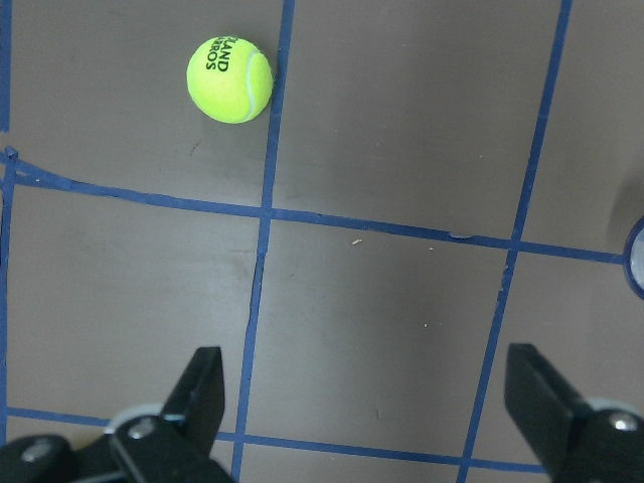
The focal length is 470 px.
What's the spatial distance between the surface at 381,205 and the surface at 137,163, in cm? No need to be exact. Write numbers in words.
Twenty-three centimetres
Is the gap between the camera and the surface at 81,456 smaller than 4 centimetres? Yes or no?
No
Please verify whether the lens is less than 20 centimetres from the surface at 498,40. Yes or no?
No
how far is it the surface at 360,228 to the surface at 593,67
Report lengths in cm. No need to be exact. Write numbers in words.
Twenty-five centimetres
